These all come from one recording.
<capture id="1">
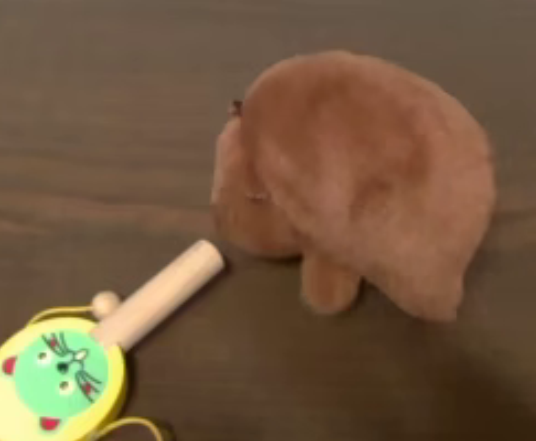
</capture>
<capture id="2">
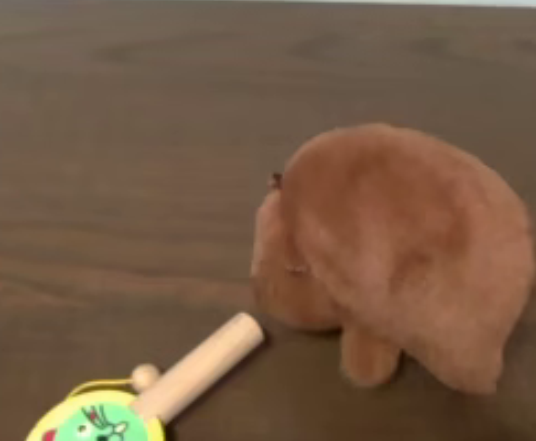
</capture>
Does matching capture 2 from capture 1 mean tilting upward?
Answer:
Yes.
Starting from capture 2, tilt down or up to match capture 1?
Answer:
Down.
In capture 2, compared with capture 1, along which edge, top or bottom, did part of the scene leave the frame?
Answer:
Bottom.
